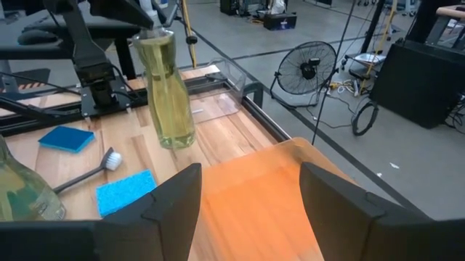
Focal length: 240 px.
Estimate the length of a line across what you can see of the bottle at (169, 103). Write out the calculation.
Real size ≈ 20.0 cm
Endpoints: (151, 29), (180, 147)
Size in pixels = √((180 - 151)² + (147 - 29)²) = 122 px
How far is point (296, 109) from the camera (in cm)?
220.3
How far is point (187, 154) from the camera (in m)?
0.544
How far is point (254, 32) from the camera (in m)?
3.973
